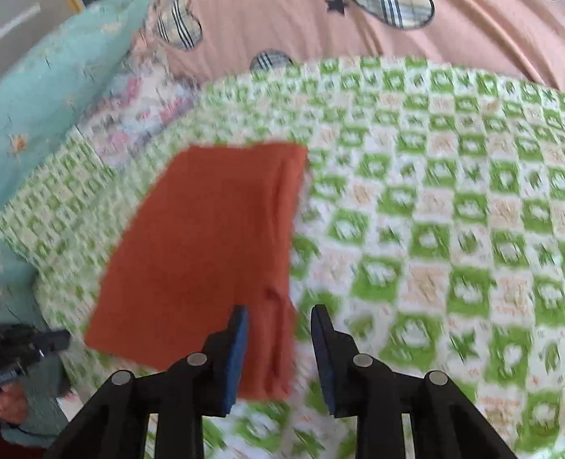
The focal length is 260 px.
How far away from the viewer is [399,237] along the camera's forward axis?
0.722 ft

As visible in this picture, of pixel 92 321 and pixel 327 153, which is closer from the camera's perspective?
pixel 92 321

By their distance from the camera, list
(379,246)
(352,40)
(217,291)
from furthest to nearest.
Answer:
(352,40)
(379,246)
(217,291)

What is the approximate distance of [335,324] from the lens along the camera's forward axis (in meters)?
0.187

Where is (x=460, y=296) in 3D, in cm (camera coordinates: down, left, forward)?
(4.8, -13.6, 15.6)

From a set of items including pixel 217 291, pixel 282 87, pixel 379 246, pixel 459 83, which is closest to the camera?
pixel 217 291

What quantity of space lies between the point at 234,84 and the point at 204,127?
0.133 meters

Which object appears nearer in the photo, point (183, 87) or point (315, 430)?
point (315, 430)

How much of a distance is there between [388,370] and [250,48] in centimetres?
61.6

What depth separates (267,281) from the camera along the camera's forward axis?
0.571 feet

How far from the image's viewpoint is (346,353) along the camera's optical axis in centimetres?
8.1

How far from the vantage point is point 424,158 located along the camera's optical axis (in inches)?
10.33

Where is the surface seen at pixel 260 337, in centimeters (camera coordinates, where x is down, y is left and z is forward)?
(7.0, 1.4, 15.4)

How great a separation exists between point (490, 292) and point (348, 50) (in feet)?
1.482

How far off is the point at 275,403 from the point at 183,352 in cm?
8.2

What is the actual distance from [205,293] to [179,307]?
0.028 meters

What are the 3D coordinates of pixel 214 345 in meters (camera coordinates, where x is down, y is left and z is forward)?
(0.043, 0.025, 0.086)

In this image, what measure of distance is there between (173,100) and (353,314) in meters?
0.701

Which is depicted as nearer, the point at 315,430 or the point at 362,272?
the point at 315,430

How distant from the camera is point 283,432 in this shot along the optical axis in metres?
0.141

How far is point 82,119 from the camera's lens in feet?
1.644

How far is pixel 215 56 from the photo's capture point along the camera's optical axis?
0.518 metres

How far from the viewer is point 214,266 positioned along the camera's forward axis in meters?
0.212
